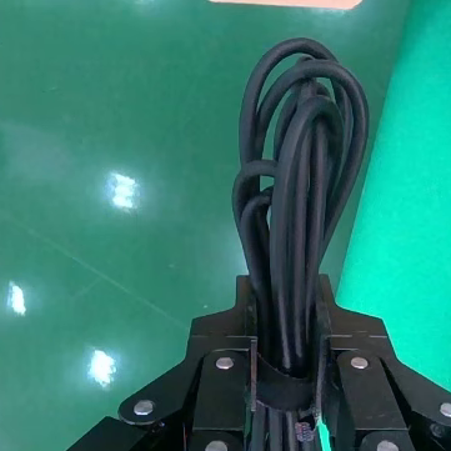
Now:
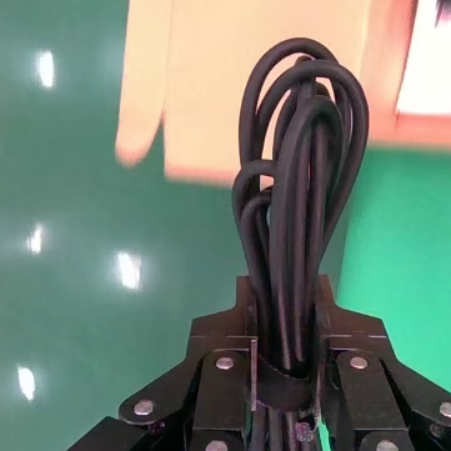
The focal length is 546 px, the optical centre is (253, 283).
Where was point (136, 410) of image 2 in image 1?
on the gripper
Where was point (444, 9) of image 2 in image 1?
out of view
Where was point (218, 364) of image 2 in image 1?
on the gripper
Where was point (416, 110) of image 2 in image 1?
out of view
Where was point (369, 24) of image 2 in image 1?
out of view
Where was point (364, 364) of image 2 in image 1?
on the gripper
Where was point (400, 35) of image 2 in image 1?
out of view
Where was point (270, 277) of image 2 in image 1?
on the gripper
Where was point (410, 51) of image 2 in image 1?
out of view
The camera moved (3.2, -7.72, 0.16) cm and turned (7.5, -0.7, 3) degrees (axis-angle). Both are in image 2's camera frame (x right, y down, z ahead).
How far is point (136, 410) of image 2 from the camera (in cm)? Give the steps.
Match in image 1: it moves with the camera, so can't triangulate
Depth ≈ 10.8 cm
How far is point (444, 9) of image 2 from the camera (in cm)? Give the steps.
Match in image 1: out of view, so can't triangulate
Depth ≈ 34.0 cm
